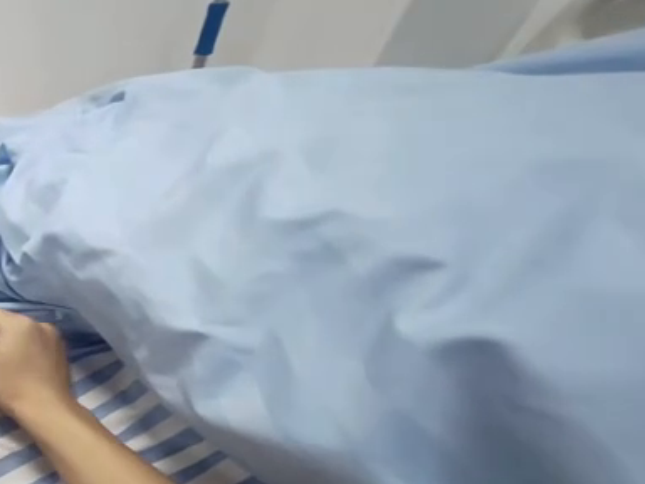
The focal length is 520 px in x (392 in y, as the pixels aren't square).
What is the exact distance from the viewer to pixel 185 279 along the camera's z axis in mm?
279

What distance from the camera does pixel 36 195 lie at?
1.132 feet

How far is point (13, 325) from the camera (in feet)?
1.022

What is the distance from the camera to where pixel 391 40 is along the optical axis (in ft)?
4.248
